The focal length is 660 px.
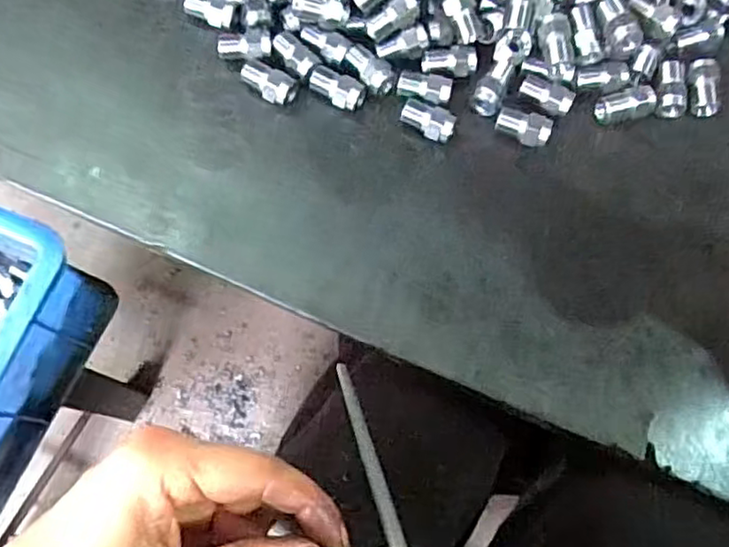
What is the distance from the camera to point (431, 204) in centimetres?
35.0

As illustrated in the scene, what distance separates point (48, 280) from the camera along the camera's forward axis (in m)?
0.42

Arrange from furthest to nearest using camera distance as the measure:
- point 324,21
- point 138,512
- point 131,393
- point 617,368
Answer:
point 131,393 → point 324,21 → point 617,368 → point 138,512

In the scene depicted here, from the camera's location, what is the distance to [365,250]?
345 millimetres

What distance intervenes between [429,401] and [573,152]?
0.532 feet

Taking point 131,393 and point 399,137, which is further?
point 131,393

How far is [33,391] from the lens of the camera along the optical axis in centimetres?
50.0

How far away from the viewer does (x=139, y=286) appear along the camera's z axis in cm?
93.7

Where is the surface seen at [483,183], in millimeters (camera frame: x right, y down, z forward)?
(64, -48, 353)

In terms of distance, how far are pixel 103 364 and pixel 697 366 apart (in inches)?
30.72

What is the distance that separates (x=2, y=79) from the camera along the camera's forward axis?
1.200 feet

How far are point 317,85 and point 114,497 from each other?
0.757 ft

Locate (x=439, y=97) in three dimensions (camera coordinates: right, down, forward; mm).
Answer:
(40, -94, 353)

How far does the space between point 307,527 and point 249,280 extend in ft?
0.48

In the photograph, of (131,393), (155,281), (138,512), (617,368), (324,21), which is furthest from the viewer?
(155,281)

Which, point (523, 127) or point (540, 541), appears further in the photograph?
point (540, 541)

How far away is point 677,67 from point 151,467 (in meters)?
0.33

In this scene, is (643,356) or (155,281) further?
(155,281)

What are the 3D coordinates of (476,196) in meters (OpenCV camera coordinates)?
(0.059, -0.041, 0.351)

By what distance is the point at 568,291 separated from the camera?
0.34 metres

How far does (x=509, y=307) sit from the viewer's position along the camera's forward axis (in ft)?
1.09

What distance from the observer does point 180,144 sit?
1.171 ft

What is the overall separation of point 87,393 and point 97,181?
0.53m
